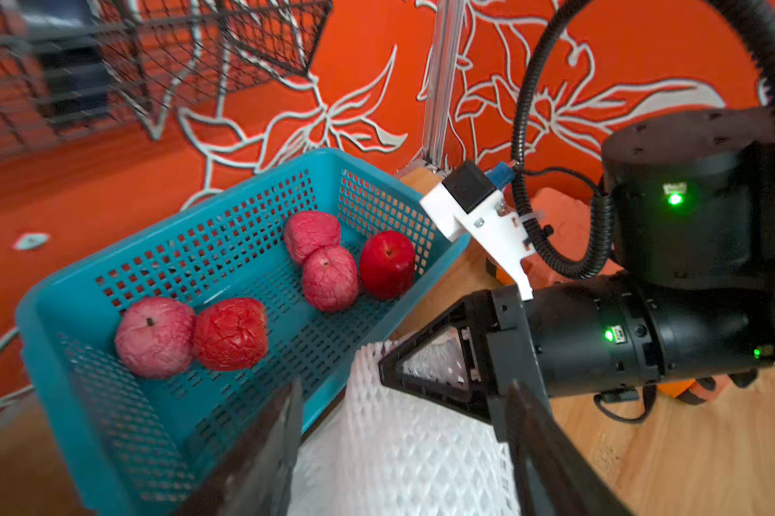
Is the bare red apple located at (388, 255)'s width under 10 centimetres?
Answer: Yes
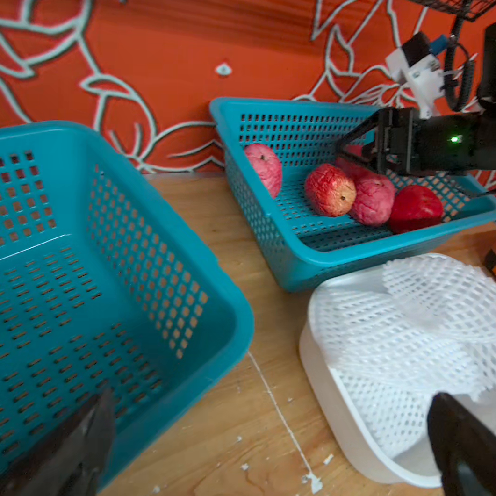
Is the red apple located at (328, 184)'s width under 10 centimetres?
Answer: Yes
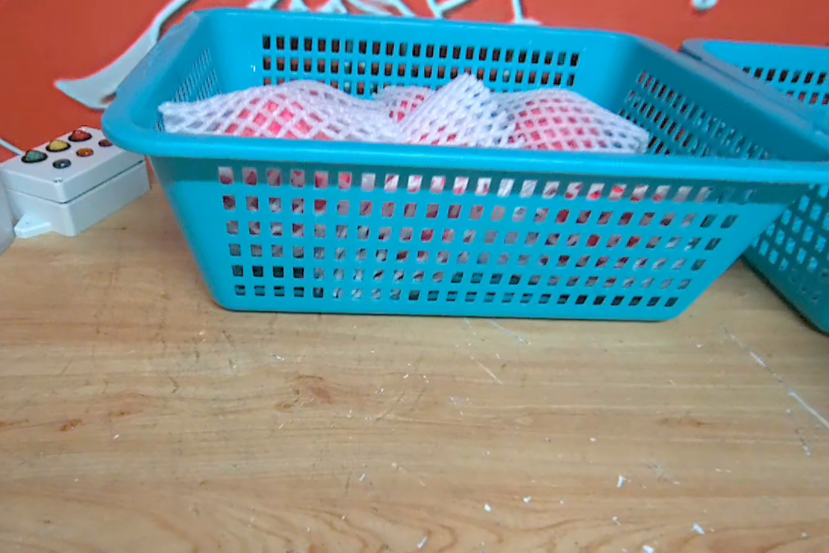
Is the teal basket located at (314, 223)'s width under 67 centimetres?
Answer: Yes
